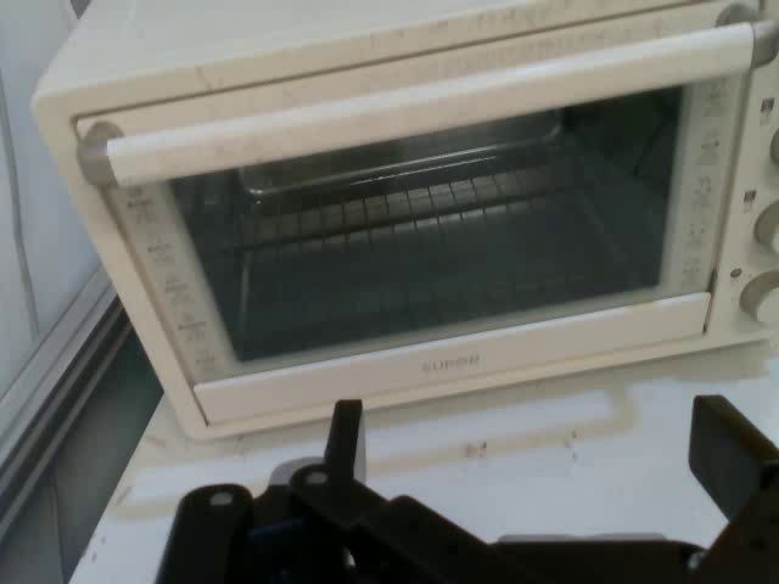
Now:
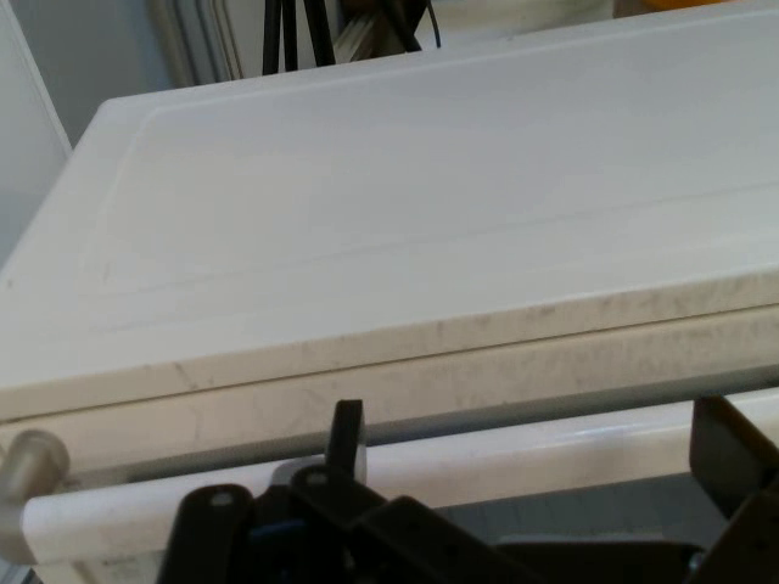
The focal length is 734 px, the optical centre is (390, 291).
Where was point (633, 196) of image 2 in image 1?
out of view
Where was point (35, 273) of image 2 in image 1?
[90, 38]
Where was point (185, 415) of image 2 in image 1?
[204, 110]
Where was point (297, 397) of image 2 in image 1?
[279, 97]
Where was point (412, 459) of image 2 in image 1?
[353, 108]
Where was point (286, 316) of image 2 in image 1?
[270, 41]
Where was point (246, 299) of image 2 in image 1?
[242, 37]
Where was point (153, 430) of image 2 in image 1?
[183, 122]
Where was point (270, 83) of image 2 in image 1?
out of view
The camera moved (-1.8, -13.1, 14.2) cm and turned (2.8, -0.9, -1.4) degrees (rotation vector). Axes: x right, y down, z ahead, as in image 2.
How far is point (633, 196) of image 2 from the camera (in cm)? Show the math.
Same point in image 1: out of view, so can't triangulate
Estimated depth ≈ 32.5 cm
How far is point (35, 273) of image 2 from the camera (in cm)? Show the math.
Same point in image 1: (90, 38)
Lens distortion: small
Without the rotation = (90, 38) rotated by (-2.8, 0.9, 1.4) degrees = (114, 72)
Parallax in y = 72 - 273 = -201 px
Pixels from centre = 72 - 291 = -219 px
Depth = (focal length · move down - pixels from centre · move ahead) / parallax = (734 · (-13.1) - (-219) · 14.2) / (-201) = (-9615.4 - (-3109.8)) / (-201) = -6505.6 / (-201) = 32.4 cm
